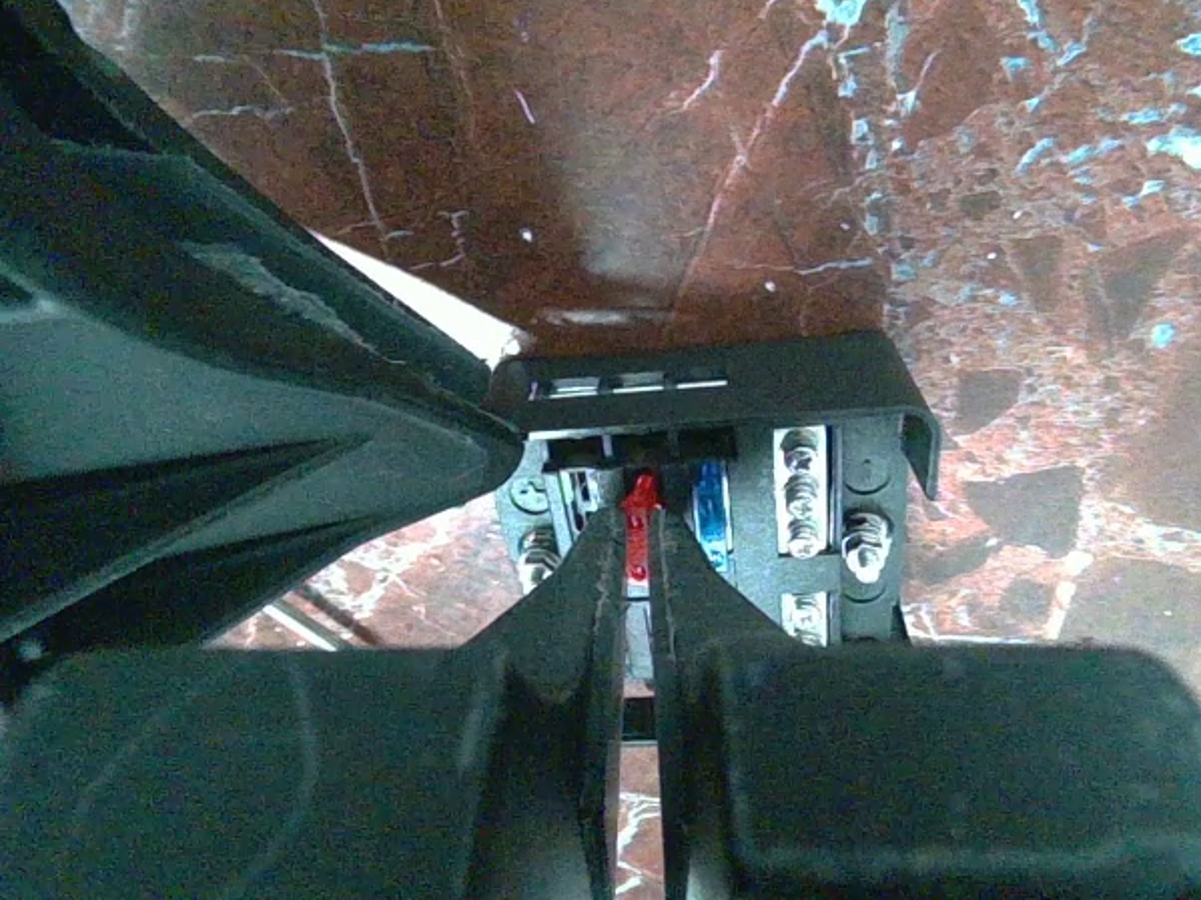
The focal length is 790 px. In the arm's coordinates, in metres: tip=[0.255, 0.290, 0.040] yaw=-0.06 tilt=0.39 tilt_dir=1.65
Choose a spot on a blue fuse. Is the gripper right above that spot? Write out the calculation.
Blue fuse: at (710, 484)
Spot straight below the gripper: (630, 440)
Offset right in the image ≈ 0.017 m
Offset up in the image ≈ 0.006 m (measured parallel to the ground, though from here the point appears below the landing spot)
Image right, in the arm's axes = (cos(yaw), sin(yaw)) = (cos(-0.06), sin(-0.06)) = (0.998, -0.060)
Image up, in the arm's axes = (-sin(yaw), cos(yaw)) = (0.060, 0.998)
Move = offset right * image right + offset up * image up = 0.017 * (0.998, -0.060) + 0.006 * (0.060, 0.998) = (0.017, 0.005) m
Target = tip + move = (0.255, 0.290) + (0.017, 0.005) = (0.272, 0.295) m
Length of the move = sqrt(0.017^2 + 0.005^2) = 0.018 m
Lined up (within 0.02 m)? 0.018 < 0.02, so yes
